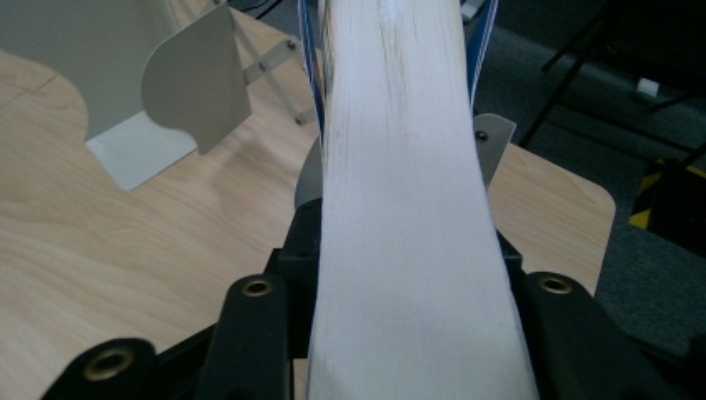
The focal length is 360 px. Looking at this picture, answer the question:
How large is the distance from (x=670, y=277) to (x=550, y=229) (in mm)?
1045

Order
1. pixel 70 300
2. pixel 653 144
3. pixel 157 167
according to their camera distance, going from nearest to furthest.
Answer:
pixel 70 300 < pixel 157 167 < pixel 653 144

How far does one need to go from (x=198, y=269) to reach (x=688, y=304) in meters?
1.355

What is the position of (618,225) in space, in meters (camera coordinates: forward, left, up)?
(1.158, -0.858, -0.084)

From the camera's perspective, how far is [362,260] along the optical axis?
71mm

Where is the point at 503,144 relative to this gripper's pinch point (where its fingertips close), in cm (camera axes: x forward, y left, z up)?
(13.7, -9.6, 4.5)

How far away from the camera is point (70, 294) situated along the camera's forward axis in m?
0.320

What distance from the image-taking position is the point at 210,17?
0.281 m

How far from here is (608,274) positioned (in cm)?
108.1

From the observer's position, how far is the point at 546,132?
4.303ft

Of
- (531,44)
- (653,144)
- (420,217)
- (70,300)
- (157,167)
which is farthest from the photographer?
(531,44)

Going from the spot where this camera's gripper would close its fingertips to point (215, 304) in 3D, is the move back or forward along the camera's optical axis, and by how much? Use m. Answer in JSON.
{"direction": "forward", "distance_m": 0.213}

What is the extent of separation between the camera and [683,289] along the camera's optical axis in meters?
1.070

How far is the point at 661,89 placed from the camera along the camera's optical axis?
4.627 feet

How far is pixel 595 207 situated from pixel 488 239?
41.0cm

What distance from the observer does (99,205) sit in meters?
0.360

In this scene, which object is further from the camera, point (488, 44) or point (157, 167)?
point (488, 44)

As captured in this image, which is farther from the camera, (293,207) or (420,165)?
(293,207)

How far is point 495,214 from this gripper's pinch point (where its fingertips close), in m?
0.312

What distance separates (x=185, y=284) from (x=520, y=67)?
1504 mm

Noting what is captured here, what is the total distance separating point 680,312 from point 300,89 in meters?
1.259

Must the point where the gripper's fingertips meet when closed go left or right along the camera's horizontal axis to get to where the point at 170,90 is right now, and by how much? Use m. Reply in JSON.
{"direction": "left", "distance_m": 0.154}

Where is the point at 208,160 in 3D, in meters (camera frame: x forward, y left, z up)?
(0.393, 0.156, 0.042)

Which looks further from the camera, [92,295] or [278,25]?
[278,25]

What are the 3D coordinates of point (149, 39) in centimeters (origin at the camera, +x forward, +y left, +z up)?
(36.3, 20.5, 16.2)

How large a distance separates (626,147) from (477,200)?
1582mm

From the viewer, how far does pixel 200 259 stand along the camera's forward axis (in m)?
0.343
